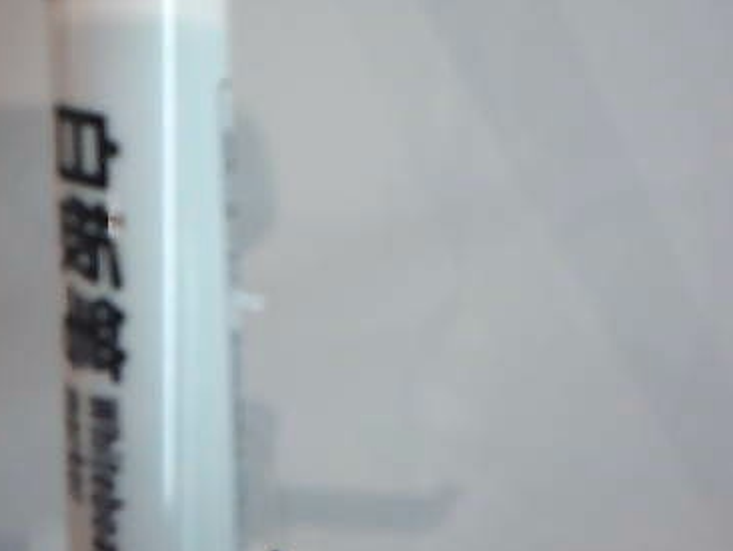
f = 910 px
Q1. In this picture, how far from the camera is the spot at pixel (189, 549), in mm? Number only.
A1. 79

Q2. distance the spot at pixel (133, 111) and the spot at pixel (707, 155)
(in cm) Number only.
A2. 23.4

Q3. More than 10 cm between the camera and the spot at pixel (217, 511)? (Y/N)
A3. N

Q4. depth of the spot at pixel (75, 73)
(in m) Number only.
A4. 0.076

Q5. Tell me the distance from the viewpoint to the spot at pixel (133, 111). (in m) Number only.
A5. 0.075

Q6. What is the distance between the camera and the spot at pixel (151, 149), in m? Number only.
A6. 0.076

